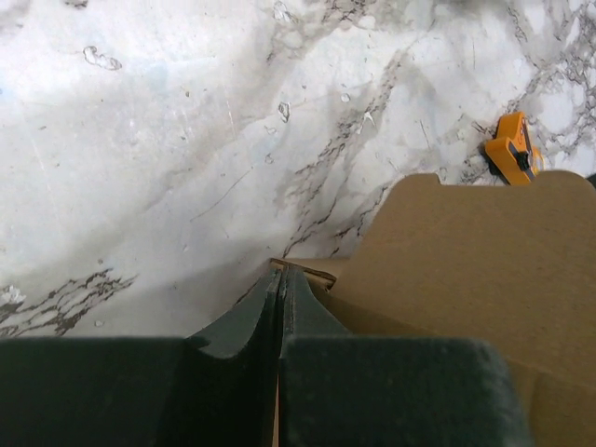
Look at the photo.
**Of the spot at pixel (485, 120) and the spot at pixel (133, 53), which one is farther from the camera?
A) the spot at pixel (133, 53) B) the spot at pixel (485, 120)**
B

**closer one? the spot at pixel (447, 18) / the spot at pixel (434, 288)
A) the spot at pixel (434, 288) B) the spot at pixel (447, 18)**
A

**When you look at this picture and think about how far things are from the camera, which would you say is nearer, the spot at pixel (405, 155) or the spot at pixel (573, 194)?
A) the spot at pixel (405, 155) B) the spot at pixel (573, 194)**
B

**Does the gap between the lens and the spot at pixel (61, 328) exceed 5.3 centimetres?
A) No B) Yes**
B

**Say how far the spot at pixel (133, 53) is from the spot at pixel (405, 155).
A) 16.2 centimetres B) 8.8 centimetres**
A

